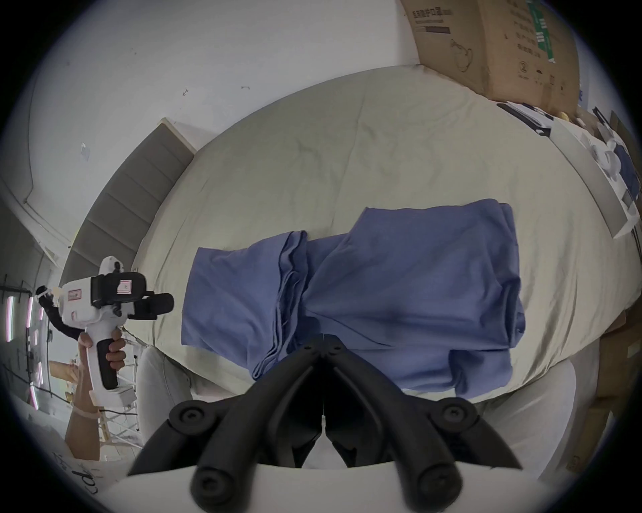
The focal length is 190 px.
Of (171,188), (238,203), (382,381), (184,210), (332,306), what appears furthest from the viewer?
(171,188)

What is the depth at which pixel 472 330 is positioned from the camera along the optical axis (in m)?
0.127

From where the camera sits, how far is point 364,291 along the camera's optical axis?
183 mm

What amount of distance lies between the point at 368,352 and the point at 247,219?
0.284 meters

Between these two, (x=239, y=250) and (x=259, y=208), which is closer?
(x=239, y=250)

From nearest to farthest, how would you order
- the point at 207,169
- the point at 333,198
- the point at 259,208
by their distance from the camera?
the point at 333,198, the point at 259,208, the point at 207,169

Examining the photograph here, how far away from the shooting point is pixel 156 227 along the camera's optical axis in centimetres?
60.9

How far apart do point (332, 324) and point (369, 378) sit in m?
0.118

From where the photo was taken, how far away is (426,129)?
0.266 m

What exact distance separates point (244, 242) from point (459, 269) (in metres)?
0.297

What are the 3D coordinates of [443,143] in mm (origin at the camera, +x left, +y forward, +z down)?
(-204, 237, -189)

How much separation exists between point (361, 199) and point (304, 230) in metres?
0.087

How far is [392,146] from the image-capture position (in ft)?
0.890

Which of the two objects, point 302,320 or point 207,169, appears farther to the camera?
point 207,169

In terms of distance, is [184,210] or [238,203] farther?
[184,210]

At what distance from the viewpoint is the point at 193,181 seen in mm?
621

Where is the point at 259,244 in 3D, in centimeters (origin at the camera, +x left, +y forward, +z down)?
(8.1, 24.5, -1.6)

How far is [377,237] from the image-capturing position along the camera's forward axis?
20.2cm

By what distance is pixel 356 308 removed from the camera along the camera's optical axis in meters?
0.178

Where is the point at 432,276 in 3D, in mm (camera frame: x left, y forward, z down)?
(-106, 161, 18)

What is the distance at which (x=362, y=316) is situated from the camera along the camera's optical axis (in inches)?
6.87

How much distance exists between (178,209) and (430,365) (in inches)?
30.78
